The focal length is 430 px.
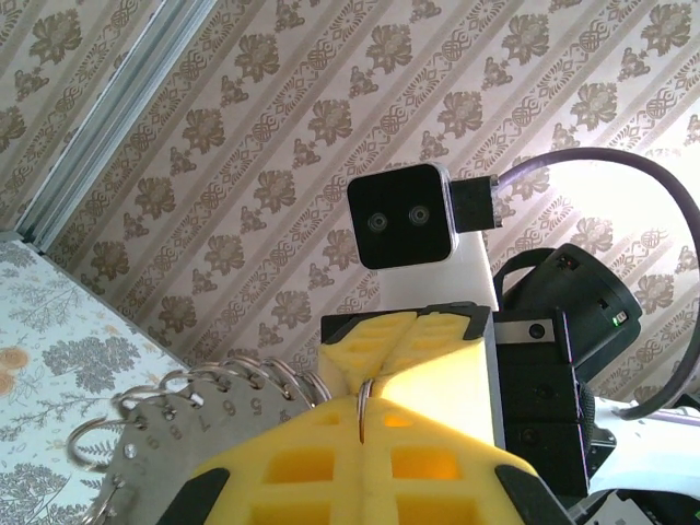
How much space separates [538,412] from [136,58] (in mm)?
683

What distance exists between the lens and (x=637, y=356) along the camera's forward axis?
702 mm

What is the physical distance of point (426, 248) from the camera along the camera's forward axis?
0.178 m

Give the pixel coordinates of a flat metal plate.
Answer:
(164, 432)

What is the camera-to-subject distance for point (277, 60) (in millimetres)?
623

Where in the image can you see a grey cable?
(613, 154)

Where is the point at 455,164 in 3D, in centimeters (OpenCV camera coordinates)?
(15.4, -15.0, 64.6)

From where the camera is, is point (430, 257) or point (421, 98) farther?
point (421, 98)

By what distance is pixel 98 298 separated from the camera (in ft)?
2.348

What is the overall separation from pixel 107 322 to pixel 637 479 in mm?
647

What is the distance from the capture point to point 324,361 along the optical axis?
123 mm

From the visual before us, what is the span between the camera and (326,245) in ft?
2.236

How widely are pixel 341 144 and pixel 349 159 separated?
0.024m

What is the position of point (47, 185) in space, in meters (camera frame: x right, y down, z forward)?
(-0.471, -0.120, 0.648)

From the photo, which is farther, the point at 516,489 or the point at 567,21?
the point at 567,21

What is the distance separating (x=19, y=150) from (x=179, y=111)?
0.702 ft

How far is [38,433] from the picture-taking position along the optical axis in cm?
42.5

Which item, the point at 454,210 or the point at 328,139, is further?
the point at 328,139

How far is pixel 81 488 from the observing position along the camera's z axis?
16.26 inches
